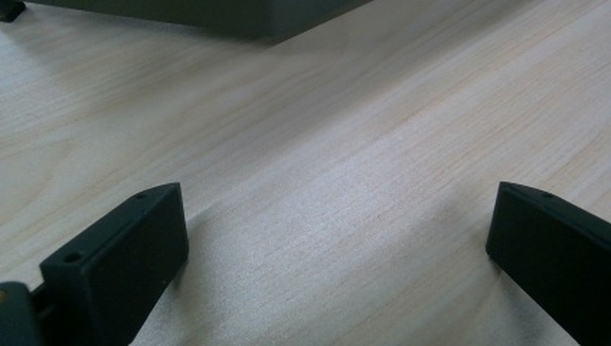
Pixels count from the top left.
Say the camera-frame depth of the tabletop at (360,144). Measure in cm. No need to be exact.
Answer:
15 centimetres
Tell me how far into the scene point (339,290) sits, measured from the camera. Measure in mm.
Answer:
116 millimetres
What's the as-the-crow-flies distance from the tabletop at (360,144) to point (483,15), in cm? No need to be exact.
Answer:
13 centimetres
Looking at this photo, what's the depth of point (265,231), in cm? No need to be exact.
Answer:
13 centimetres
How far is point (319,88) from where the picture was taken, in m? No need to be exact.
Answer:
0.17 metres
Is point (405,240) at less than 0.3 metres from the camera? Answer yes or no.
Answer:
yes
